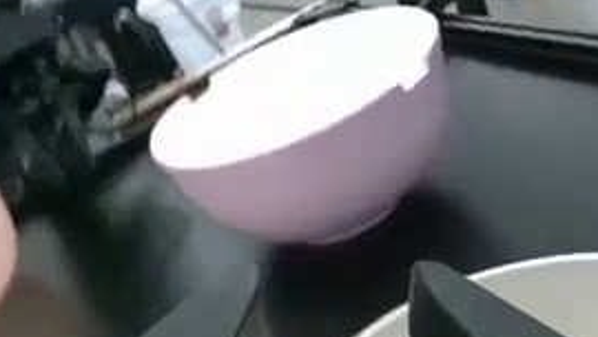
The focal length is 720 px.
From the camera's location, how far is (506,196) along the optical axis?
0.416 metres

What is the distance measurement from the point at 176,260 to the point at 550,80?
29.3 cm

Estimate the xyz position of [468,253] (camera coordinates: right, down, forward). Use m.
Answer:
(0.088, 0.045, 0.382)

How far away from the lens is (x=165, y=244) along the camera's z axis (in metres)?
0.527

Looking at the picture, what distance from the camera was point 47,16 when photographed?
0.593 m

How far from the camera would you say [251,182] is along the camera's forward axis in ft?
1.211

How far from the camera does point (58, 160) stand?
605 millimetres

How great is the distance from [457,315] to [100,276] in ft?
1.588

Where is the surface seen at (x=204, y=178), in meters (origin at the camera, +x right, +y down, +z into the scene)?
(-0.050, 0.005, 0.377)

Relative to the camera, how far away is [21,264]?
0.612m

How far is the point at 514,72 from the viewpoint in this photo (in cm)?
55.9

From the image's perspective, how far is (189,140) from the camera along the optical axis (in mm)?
459

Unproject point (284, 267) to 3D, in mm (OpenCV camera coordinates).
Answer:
(-10, 60, 435)

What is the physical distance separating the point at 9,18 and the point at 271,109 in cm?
23.8

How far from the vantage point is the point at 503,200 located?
41.3 centimetres
